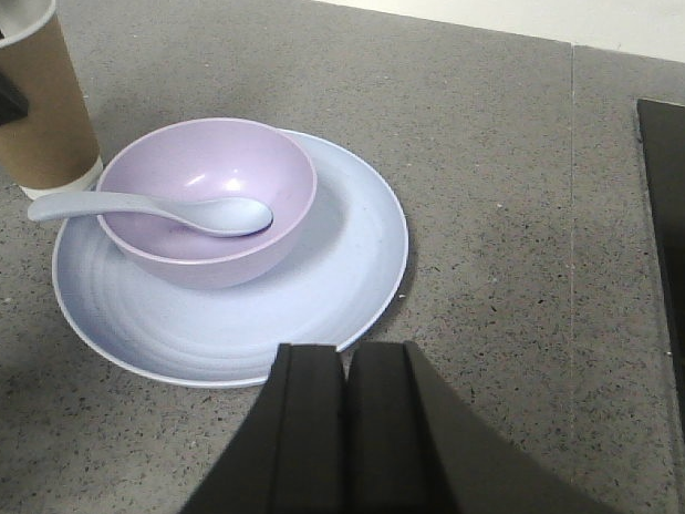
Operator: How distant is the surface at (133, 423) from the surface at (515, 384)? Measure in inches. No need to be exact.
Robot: 8
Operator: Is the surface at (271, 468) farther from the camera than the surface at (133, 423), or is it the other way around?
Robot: surface at (133, 423)
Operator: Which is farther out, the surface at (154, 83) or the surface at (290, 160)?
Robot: surface at (154, 83)
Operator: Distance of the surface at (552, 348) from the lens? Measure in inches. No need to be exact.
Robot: 13
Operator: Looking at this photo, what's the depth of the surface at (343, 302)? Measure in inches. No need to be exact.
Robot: 14
